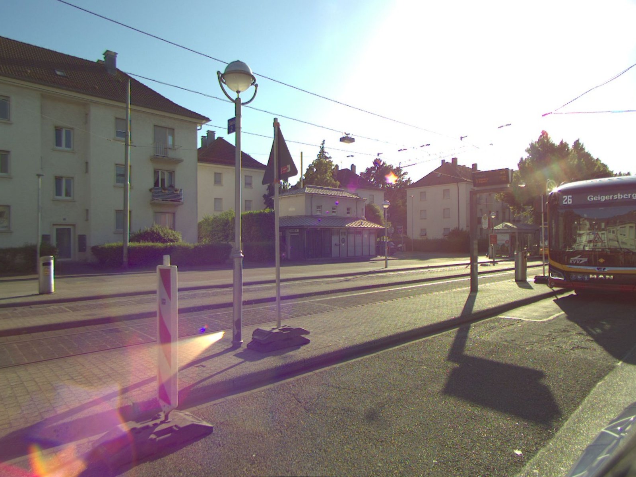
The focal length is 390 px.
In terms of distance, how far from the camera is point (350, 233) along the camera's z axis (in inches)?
1353

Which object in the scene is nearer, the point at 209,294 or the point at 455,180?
the point at 209,294

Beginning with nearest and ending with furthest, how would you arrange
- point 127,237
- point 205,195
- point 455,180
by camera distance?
point 127,237 < point 205,195 < point 455,180

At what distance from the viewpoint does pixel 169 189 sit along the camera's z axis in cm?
2640

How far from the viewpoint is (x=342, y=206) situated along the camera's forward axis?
120ft

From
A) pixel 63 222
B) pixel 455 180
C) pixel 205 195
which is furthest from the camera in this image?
pixel 455 180

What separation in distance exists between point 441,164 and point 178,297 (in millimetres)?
61726

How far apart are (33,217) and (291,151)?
22.6 meters

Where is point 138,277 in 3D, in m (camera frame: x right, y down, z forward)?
(-7.68, 1.59, 16.49)

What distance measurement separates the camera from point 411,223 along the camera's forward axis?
217 feet

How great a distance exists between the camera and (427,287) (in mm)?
13131

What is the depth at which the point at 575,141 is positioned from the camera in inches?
2267

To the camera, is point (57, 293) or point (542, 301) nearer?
point (542, 301)

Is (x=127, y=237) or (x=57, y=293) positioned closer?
(x=57, y=293)

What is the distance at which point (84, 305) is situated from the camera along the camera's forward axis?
9296 mm

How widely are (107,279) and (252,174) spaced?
111ft

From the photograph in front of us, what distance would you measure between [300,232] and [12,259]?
65.0ft

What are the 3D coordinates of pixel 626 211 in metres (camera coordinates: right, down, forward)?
(7.67, -0.65, 10.25)

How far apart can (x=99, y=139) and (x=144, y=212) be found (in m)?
5.12

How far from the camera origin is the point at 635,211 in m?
10.1

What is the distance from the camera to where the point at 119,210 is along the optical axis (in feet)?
81.7

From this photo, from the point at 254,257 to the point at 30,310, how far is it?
18.7 m

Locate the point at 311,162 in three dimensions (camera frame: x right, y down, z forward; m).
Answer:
(-1.11, -11.43, 61.63)
